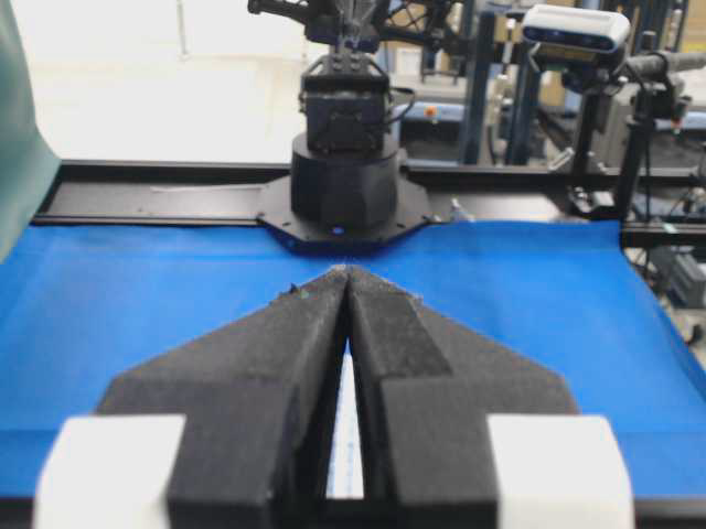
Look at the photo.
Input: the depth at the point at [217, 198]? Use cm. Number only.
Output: 87.1
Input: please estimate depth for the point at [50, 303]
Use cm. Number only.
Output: 66.1
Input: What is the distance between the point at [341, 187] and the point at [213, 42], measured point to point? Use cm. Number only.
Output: 425.3
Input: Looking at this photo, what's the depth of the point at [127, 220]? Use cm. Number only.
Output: 80.0
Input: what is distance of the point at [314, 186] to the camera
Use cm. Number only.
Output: 74.3
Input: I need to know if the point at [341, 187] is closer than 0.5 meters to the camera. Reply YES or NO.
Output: NO.
